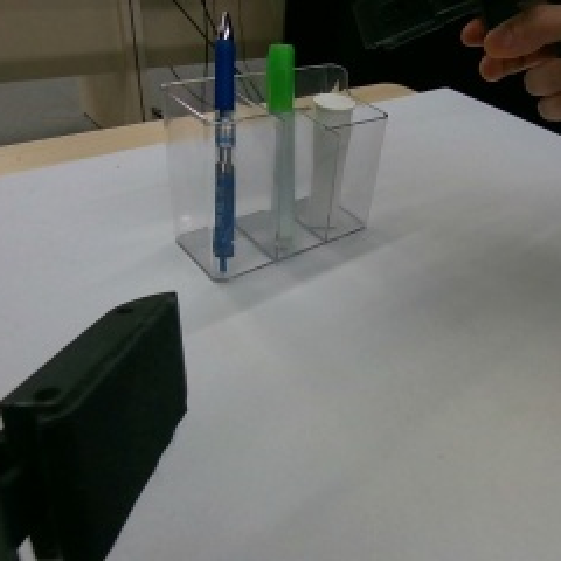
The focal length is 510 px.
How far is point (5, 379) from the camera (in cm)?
23.3
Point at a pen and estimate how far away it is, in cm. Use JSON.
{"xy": [225, 54], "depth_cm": 28.5}
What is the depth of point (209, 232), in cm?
29.2
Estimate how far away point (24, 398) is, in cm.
6.1
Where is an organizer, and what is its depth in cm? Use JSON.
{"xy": [307, 148], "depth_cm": 29.1}
